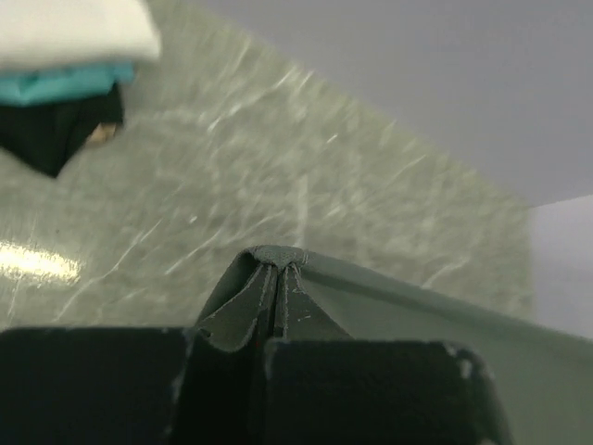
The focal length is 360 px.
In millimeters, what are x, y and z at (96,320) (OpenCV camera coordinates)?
(-186, 89, 337)

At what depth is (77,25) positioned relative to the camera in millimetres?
274

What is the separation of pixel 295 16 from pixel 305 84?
3.75 inches

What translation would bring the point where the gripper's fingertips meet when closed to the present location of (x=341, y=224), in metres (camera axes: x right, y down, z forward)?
(0.073, -0.018, 0.378)

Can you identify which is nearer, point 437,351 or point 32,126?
point 437,351

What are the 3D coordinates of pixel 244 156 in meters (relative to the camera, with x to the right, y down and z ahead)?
(-0.064, -0.087, 0.458)

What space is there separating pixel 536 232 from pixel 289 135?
707 mm

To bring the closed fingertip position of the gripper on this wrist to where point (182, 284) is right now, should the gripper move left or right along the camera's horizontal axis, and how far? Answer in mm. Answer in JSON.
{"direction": "left", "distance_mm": 115}

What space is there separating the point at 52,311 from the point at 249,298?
11.95 inches

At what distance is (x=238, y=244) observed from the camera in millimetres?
432

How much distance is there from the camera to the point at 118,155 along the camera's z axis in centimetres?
37.4

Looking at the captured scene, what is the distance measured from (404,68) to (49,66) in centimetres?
44.3

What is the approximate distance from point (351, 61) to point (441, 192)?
1.000 ft

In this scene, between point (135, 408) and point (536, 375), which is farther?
point (536, 375)

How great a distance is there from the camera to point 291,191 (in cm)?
48.9

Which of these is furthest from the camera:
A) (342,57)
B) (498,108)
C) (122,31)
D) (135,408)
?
(498,108)

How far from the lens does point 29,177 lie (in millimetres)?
327

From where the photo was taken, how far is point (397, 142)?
63.3 cm

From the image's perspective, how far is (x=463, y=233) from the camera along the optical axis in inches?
27.58

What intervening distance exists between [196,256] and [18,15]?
0.820 feet

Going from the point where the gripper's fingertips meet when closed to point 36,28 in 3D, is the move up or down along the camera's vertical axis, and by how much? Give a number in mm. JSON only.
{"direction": "up", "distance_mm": 159}

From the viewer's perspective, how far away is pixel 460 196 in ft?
2.35

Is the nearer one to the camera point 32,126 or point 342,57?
point 32,126

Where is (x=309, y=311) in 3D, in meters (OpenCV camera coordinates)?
(0.004, 0.022, 0.092)

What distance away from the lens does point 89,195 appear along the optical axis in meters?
0.35

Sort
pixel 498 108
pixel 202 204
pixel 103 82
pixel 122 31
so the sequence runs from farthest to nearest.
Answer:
pixel 498 108 → pixel 202 204 → pixel 103 82 → pixel 122 31

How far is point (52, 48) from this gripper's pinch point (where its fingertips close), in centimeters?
25.8
